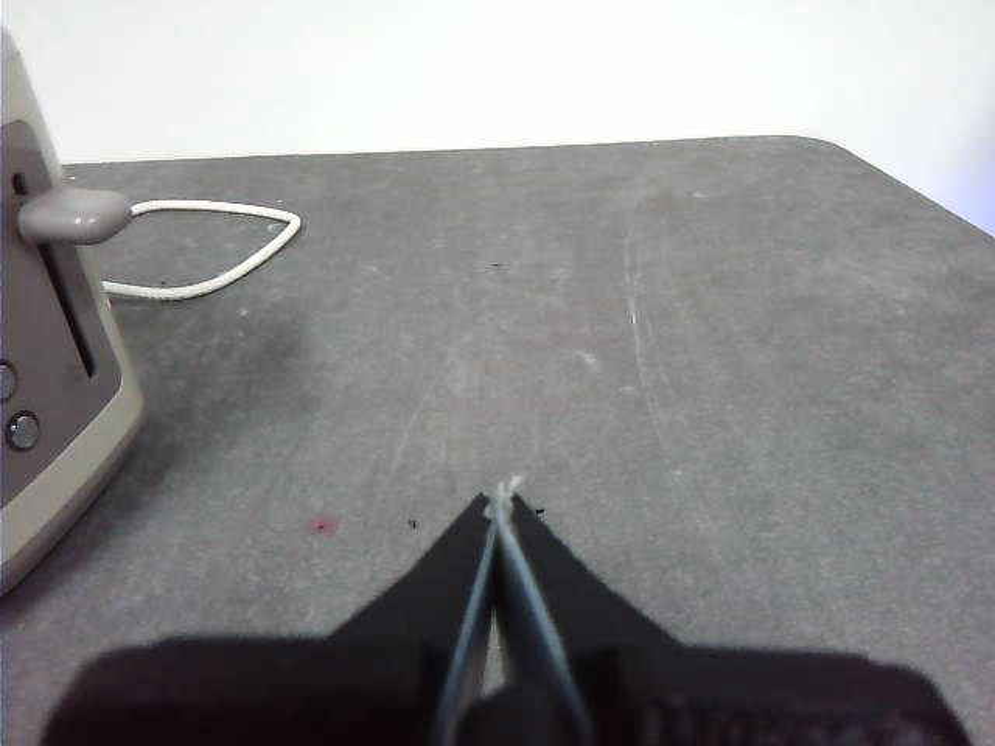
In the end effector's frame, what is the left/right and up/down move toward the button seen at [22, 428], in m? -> 0.165 m left / 0.032 m down.
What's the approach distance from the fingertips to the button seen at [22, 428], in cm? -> 10.1 cm.
